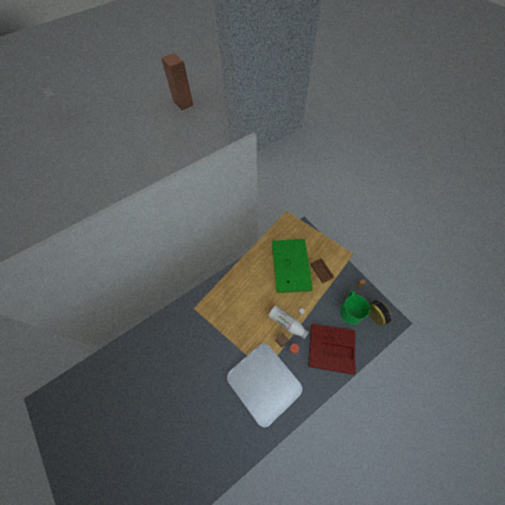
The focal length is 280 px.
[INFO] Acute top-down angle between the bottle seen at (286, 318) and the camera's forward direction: 51°
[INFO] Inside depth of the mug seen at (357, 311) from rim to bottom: 65 mm
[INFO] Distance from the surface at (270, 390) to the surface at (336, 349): 258 mm
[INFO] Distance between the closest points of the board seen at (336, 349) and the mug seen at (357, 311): 25 mm
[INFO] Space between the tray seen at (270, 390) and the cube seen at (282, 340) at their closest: 29 mm
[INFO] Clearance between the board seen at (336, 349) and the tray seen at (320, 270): 163 mm
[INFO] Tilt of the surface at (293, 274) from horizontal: 0°
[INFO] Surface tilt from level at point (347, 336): 0°
